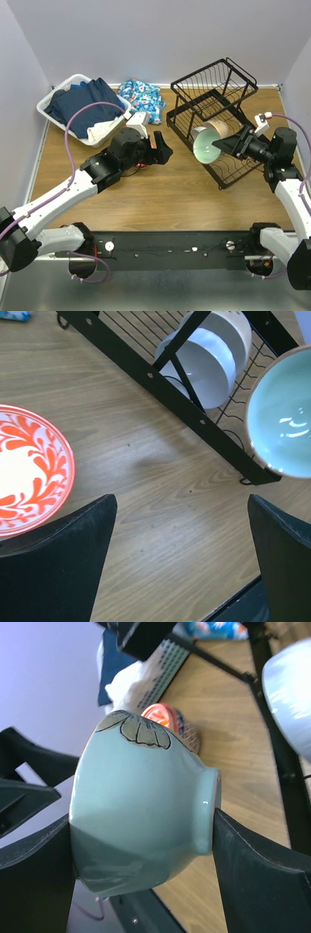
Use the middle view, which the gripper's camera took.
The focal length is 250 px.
### if the hand moves 200 millimetres straight ahead, does it still fall short of the red-orange floral bowl @ (15, 469)
Write 1 for yes and 0 for no.
0

### How far is the white bowl @ (200, 366) from where the fingertips are?
The distance from the fingertips to the white bowl @ (200, 366) is 235 millimetres.

### In the photo, does the red-orange floral bowl @ (15, 469) appear to the left of the hand? Write 1 for yes and 0 for no.
1

